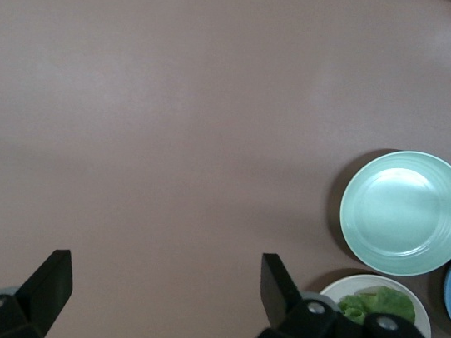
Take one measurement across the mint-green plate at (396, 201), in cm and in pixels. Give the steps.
True span ≈ 19.5 cm
Opposite edges: (395, 152), (395, 275)
Span in the image = 275 - 152 = 123 px
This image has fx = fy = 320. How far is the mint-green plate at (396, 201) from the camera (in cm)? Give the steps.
Distance = focal length * true span / span in the image = 320 * 19.5 / 123 = 50.7 cm
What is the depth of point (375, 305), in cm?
52.0
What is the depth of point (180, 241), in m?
0.550
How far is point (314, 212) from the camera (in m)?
0.531
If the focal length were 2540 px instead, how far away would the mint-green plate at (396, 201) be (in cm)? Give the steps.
Distance = focal length * true span / span in the image = 2540 * 19.5 / 123 = 402.7 cm
